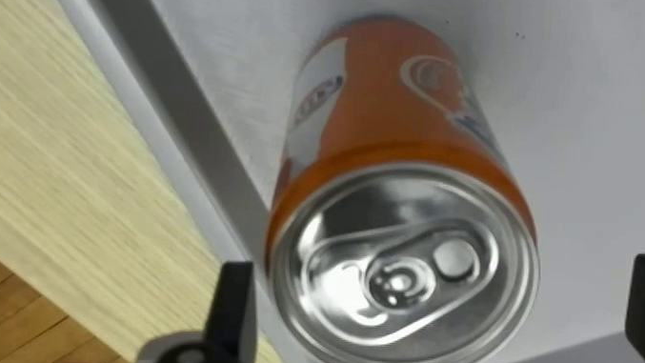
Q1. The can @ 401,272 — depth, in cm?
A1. 13.8 centimetres

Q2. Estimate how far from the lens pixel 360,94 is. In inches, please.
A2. 6.2 inches

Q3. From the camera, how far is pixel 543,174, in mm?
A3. 242 millimetres

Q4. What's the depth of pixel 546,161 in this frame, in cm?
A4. 24.0 centimetres

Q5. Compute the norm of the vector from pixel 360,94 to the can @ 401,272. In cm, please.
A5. 4.3 centimetres

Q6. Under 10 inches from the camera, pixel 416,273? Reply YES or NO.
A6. YES

